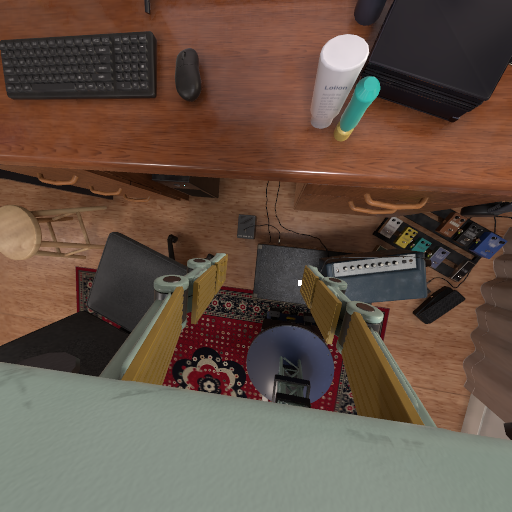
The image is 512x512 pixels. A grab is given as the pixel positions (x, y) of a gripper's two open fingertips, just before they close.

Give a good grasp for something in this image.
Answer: [[309, 77], [368, 65]]

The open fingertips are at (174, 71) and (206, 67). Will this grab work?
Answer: Yes

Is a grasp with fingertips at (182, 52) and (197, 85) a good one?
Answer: No

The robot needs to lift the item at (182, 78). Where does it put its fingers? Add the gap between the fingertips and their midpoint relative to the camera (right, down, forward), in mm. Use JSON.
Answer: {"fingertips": [[174, 86], [209, 85]], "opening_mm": 90, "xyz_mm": [-155, -409, 460]}

